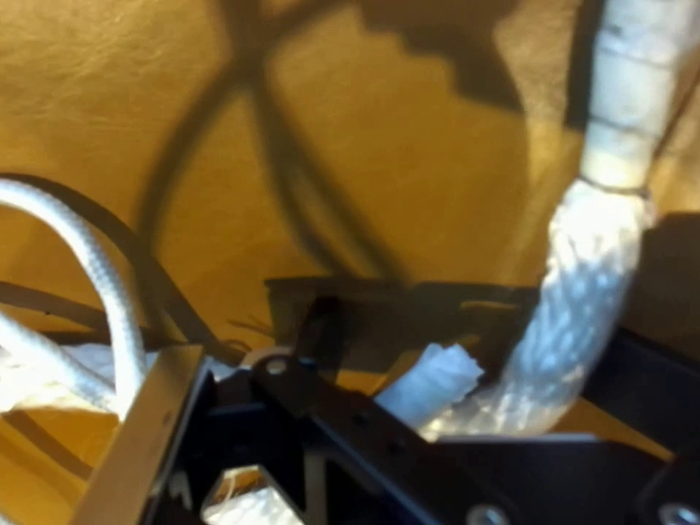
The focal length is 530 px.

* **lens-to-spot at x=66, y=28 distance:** 12.8cm
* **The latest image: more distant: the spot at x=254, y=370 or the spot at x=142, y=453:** the spot at x=254, y=370
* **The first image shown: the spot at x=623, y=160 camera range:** 12.1cm
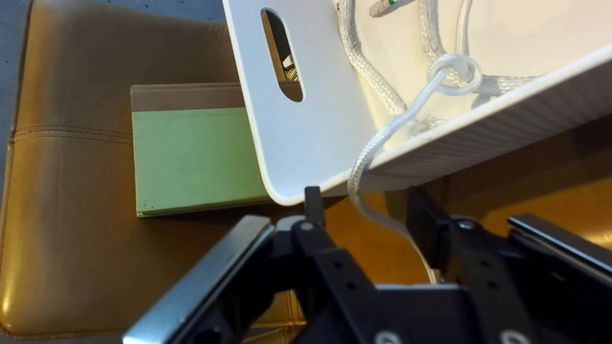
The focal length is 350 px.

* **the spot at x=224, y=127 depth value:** 36.9cm
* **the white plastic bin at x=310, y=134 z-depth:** 28.8cm
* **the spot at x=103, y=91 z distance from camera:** 36.4cm
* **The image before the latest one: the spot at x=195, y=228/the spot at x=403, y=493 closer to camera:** the spot at x=403, y=493
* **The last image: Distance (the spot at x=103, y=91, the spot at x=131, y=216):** 13.6cm
